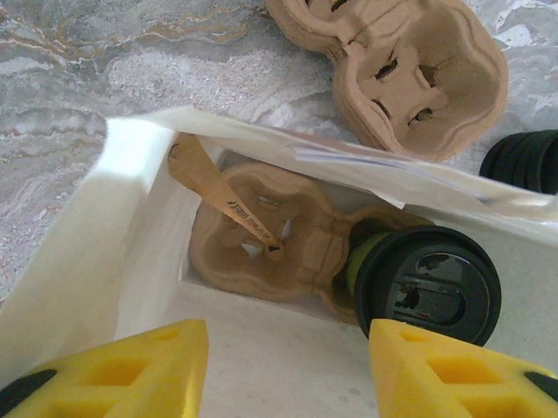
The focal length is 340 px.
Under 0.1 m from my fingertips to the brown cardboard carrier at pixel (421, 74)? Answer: no
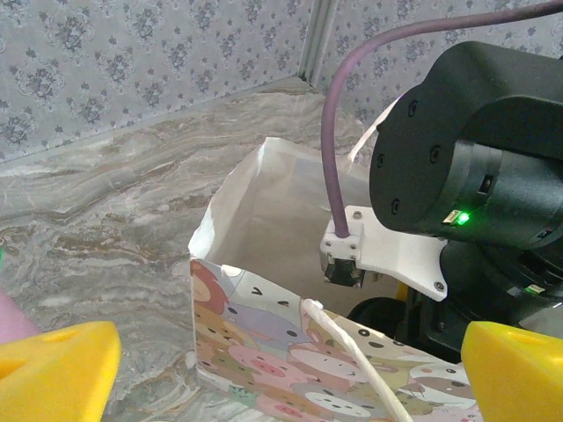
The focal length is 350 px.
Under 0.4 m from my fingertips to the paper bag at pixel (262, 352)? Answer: yes
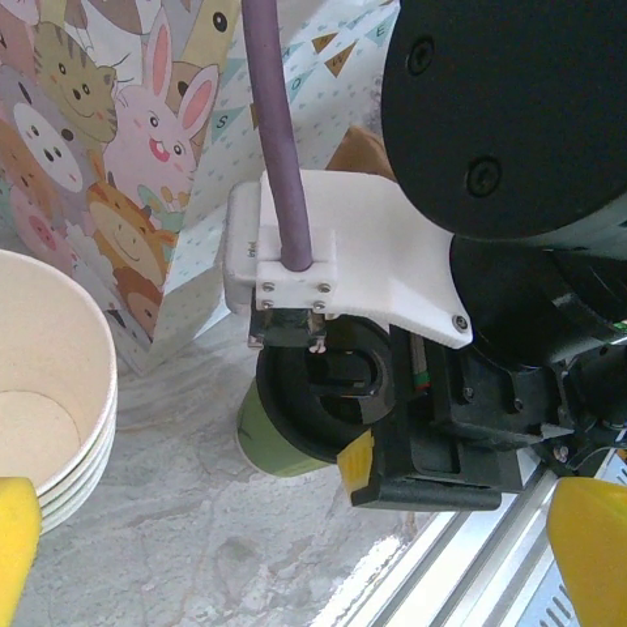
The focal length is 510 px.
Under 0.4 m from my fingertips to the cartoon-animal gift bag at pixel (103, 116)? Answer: yes
